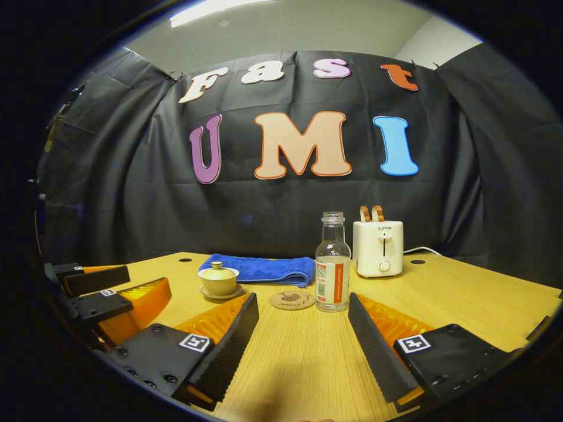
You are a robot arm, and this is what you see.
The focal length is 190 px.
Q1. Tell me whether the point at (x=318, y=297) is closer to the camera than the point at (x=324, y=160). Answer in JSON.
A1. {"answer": true}

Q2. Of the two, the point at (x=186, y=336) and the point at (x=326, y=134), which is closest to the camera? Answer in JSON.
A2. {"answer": "point at (x=186, y=336)"}

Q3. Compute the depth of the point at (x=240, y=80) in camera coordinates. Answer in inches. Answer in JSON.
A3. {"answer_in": 30.9}

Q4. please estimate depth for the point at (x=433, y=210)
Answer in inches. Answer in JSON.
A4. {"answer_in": 24.3}

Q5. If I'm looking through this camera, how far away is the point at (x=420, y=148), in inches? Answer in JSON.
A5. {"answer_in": 24.4}

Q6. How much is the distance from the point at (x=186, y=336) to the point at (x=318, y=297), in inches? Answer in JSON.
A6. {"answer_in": 12.0}

